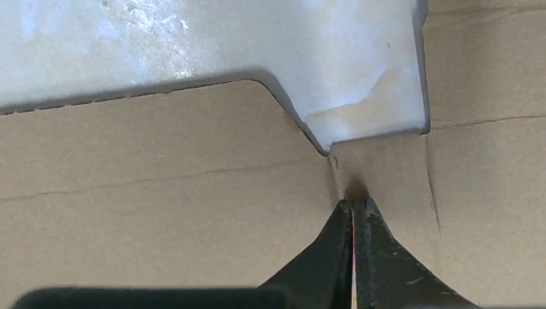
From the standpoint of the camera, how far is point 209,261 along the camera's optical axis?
0.172 metres

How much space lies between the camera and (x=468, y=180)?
140mm

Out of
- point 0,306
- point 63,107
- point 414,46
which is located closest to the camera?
point 414,46

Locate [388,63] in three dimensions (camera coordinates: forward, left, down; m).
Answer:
(0.127, -0.031, -0.024)

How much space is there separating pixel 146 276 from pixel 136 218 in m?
0.026

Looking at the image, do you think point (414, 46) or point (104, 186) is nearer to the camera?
point (414, 46)

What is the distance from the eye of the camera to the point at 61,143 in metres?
0.155

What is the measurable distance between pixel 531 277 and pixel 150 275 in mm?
131

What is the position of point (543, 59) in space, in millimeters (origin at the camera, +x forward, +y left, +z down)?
(117, -70, -25)

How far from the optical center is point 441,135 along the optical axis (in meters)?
0.133

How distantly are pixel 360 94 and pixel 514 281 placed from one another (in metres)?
0.087

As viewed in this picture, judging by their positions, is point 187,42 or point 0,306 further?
point 0,306

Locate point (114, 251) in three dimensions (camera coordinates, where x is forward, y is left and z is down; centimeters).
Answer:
(17.5, 5.1, 3.2)

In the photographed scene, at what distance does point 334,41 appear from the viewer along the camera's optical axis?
126 millimetres

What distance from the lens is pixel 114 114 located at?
147 millimetres

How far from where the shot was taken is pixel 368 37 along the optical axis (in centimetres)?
12.4

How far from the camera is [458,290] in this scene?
16.3 centimetres

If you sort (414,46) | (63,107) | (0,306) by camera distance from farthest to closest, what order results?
(0,306) → (63,107) → (414,46)

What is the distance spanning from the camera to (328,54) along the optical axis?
12.8cm

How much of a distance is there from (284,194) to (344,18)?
0.057 meters

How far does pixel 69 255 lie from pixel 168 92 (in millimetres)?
75

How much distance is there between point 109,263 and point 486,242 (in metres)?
0.126
